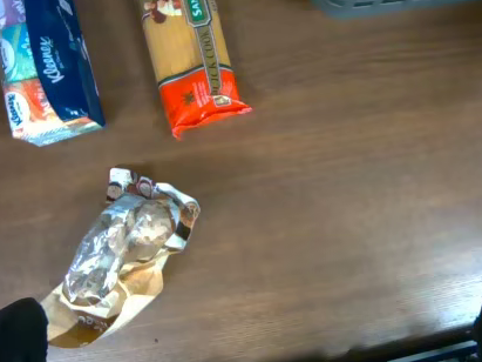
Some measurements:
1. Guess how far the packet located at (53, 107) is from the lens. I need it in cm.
Looks like 35.7 centimeters.
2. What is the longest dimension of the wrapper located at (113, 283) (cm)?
It comes to about 18.0 centimeters.
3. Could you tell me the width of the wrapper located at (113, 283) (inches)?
It's about 3.5 inches across.
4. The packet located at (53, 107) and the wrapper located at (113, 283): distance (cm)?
My estimate is 17.6 centimeters.
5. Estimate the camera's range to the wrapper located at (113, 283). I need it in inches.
Depth: 14.1 inches.
